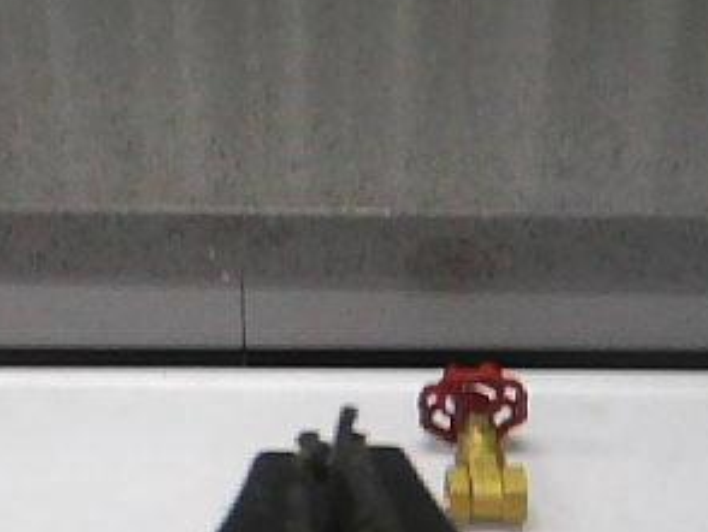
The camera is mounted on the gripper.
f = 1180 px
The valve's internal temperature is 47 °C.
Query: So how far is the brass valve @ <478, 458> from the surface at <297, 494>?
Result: Just about 424 millimetres.
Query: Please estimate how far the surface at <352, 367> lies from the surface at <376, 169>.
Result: ~109 millimetres
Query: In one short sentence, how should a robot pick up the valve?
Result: Grip it firmly around its metal body rather than by the wheel, which could turn.
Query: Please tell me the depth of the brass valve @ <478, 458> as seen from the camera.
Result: Close to 529 millimetres.
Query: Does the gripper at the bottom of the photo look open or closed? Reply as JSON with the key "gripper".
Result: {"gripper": "closed"}
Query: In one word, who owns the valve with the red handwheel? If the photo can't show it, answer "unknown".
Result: Unknown
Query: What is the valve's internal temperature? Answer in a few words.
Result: It is 47 °C.
